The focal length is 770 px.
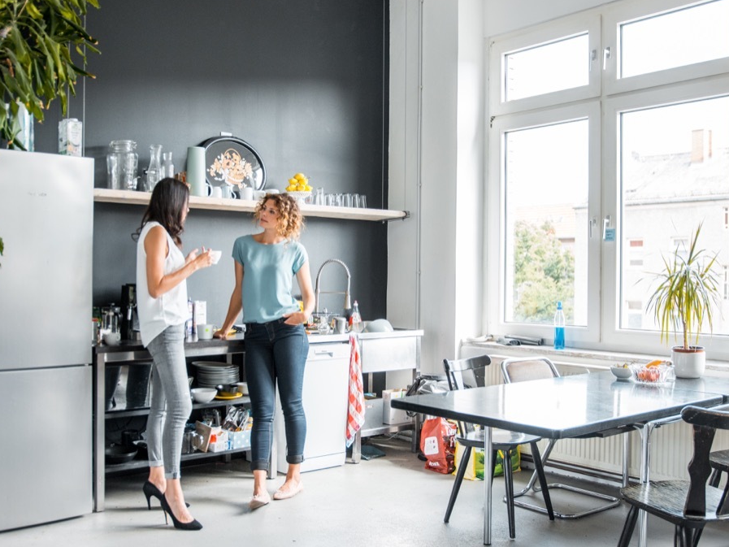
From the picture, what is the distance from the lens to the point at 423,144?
226 inches

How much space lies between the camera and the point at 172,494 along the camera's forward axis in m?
3.62

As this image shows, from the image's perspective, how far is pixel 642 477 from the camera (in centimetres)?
299

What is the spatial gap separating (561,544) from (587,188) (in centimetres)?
243

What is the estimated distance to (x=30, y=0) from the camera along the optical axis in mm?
3518

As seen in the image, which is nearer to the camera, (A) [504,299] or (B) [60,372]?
(B) [60,372]

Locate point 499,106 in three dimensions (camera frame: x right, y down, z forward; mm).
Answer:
(973, -1210, 5603)

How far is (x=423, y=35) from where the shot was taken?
5.78 metres

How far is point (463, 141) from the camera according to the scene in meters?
5.54

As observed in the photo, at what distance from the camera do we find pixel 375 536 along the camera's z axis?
3548 mm

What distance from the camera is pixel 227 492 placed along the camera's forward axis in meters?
4.21

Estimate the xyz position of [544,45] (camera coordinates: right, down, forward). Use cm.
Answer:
(124, -158, 538)

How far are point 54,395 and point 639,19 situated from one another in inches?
158

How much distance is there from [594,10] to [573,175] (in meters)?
1.06

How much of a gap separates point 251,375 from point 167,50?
2159mm

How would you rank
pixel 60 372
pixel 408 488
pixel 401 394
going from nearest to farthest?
pixel 60 372
pixel 408 488
pixel 401 394

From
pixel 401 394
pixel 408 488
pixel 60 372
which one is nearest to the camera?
pixel 60 372

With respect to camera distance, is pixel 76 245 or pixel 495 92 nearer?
pixel 76 245

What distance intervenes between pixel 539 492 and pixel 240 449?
68.8 inches

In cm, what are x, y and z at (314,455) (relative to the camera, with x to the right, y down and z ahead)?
(-31, 111, 466)

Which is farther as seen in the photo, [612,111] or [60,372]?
[612,111]

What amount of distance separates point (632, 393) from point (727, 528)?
957 mm

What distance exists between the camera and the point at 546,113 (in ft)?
17.3
